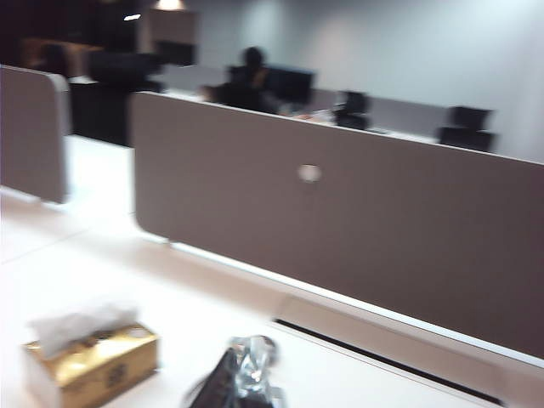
In camera coordinates, the point at (161,145) has a depth of 32.1 in.
Comparing the point at (371,247) with the point at (323,73), the nearer to the camera is the point at (371,247).
In this photo, of the point at (122,354) and the point at (334,198), the more distant one is the point at (334,198).
The point at (27,352) is at a depth of 18.3 in.
From the viewpoint of this photo, the point at (118,188) is 48.6 in away.
The point at (122,354) lies at a distance from the point at (27,352) of about 4.3 in.
